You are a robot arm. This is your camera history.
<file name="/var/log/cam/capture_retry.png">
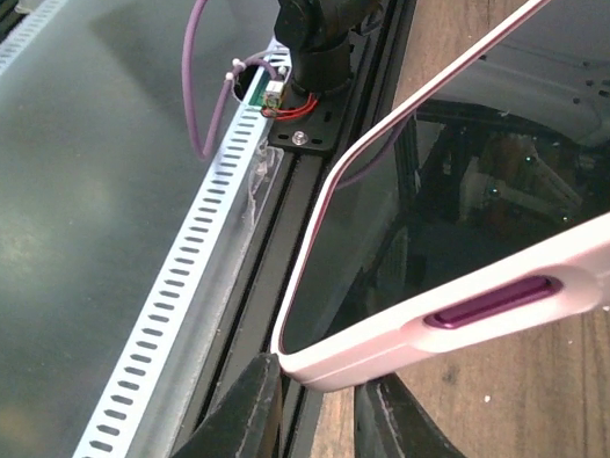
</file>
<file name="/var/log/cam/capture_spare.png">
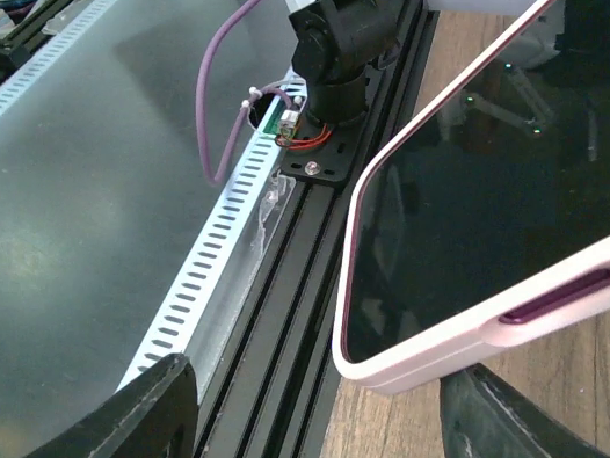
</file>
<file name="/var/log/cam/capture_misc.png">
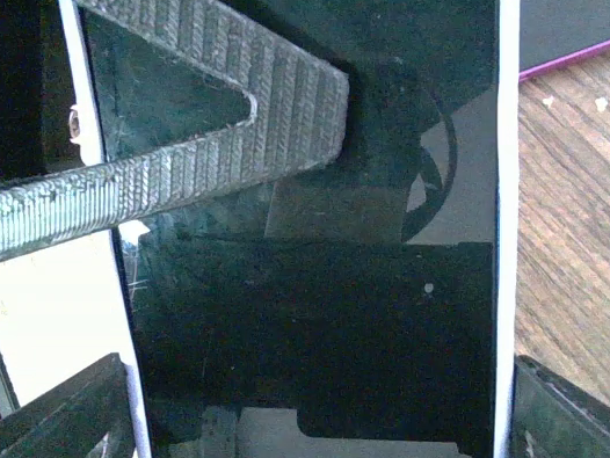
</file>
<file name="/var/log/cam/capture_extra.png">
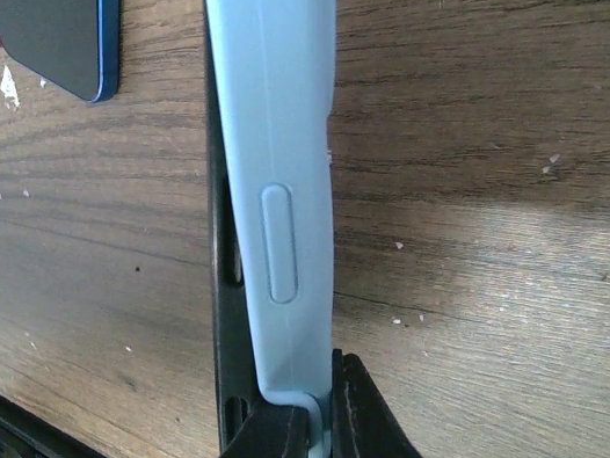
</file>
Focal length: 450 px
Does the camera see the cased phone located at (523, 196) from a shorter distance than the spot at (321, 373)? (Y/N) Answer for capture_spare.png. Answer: Y
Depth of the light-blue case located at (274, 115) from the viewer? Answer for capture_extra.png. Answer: Approximately 5.1cm.
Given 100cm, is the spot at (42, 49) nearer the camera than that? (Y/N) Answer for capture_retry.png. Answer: Y
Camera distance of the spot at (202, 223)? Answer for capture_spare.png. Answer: Approximately 44.3cm.
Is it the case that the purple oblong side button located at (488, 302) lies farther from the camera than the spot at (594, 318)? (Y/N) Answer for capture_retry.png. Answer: N
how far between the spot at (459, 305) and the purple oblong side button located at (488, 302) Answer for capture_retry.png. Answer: I'd say 0.4cm.
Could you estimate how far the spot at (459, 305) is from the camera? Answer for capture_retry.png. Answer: I'd estimate 6.2cm.
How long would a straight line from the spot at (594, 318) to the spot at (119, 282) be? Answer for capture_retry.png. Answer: Best guess: 39.0cm.
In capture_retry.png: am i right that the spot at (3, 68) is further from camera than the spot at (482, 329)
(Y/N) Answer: Y
